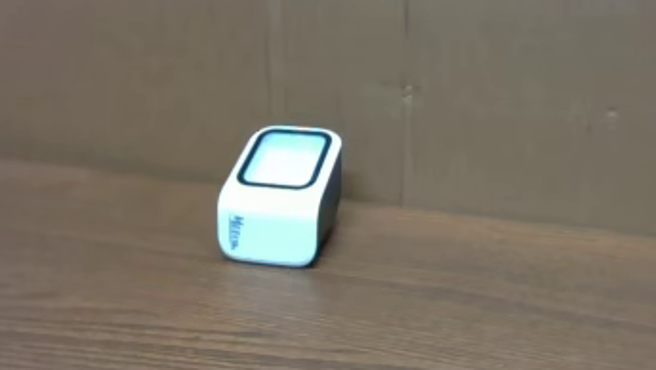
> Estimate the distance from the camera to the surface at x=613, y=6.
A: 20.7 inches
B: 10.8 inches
A: 20.7 inches
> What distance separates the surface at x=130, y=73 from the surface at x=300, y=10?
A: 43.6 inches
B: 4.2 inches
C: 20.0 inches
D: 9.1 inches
D: 9.1 inches
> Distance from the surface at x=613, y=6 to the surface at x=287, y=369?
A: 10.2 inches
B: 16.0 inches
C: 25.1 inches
B: 16.0 inches
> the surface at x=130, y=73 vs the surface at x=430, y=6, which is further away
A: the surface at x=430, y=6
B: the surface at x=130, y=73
B: the surface at x=130, y=73
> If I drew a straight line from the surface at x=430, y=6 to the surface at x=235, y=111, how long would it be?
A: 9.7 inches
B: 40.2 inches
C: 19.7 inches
A: 9.7 inches
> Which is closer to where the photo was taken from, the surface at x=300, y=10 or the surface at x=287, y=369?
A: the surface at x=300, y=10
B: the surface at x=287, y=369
B: the surface at x=287, y=369
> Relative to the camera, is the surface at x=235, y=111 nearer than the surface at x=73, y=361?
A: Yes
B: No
B: No
